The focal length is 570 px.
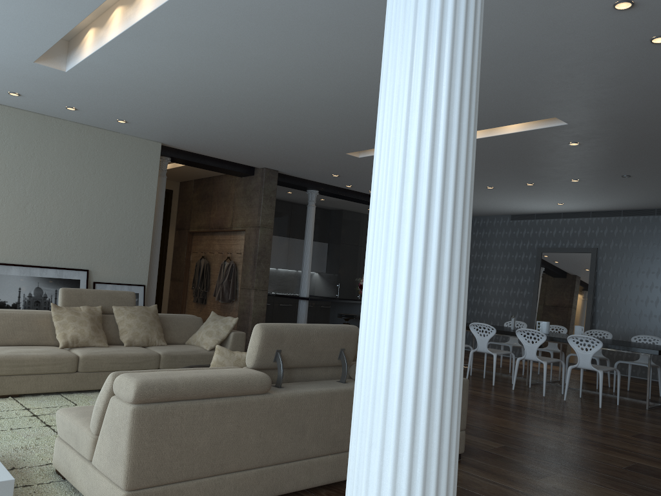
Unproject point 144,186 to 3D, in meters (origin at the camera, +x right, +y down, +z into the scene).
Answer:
(-2.57, -0.84, 7.92)

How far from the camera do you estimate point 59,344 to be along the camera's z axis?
18.3ft

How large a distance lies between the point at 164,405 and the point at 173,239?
908cm

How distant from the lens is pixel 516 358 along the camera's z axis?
11694 mm

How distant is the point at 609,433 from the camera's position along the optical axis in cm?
546

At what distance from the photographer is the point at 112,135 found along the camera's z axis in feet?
25.0

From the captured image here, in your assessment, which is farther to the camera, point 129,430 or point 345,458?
point 345,458

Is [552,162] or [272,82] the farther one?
[552,162]

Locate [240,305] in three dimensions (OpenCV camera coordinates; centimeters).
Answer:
(-147, 94, 937)

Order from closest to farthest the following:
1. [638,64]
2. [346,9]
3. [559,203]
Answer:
[346,9], [638,64], [559,203]

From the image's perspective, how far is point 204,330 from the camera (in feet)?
20.9

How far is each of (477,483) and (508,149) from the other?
4.40 metres

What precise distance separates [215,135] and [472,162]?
22.3 ft

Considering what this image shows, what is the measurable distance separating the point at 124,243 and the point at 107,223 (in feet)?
1.13

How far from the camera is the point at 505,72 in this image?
459 centimetres

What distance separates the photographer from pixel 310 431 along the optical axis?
320 cm

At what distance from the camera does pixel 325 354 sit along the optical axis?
3521 mm

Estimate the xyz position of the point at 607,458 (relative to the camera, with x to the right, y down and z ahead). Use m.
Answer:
(2.18, 1.66, 4.52)

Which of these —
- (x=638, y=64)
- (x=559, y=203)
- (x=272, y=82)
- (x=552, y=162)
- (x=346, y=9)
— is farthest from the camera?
(x=559, y=203)

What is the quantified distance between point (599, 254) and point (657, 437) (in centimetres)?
592

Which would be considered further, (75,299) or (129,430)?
(75,299)

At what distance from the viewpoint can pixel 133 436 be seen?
8.29 ft

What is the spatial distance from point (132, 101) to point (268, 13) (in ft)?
9.46
